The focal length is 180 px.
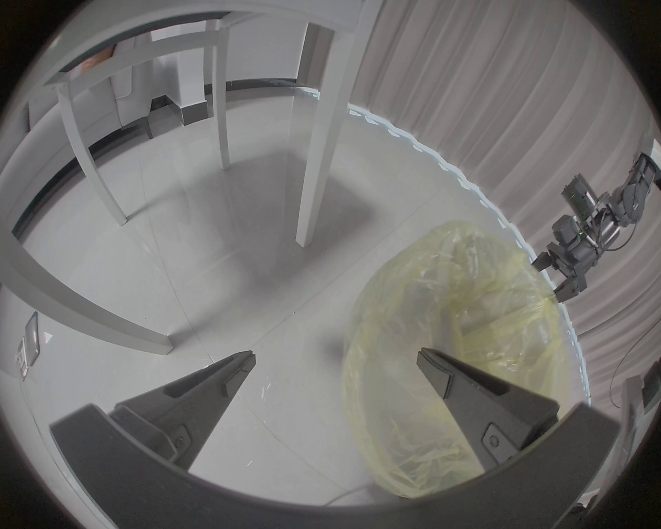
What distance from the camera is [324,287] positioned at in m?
0.347

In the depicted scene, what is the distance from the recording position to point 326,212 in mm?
454

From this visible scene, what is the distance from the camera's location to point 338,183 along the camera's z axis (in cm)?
53.6

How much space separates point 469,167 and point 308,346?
137.6 centimetres

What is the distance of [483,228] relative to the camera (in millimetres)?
711

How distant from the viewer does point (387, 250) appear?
1.448 ft

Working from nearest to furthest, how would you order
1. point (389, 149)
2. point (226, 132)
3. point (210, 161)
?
point (226, 132) → point (210, 161) → point (389, 149)

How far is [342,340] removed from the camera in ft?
0.996

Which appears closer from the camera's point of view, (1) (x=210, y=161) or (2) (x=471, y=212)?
(1) (x=210, y=161)

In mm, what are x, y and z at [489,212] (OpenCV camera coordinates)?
(979, -329, 854)

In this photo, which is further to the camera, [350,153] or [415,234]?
[350,153]

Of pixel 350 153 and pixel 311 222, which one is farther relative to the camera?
pixel 350 153

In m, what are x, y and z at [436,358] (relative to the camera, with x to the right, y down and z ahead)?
(0.053, 0.047, 0.075)

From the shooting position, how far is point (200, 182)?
0.408 meters

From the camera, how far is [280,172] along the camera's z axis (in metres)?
0.498

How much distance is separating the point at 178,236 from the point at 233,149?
1.322 feet

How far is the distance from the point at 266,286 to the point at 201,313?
0.128 metres

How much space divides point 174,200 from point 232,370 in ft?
1.693

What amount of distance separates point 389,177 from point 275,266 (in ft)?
1.902

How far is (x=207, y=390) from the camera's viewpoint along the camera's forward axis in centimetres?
5.1

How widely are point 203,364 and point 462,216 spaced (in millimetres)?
991

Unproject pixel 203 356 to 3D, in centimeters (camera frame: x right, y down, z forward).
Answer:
(-20.8, 14.9, 23.1)

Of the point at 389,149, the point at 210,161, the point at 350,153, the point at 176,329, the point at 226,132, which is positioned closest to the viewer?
the point at 176,329
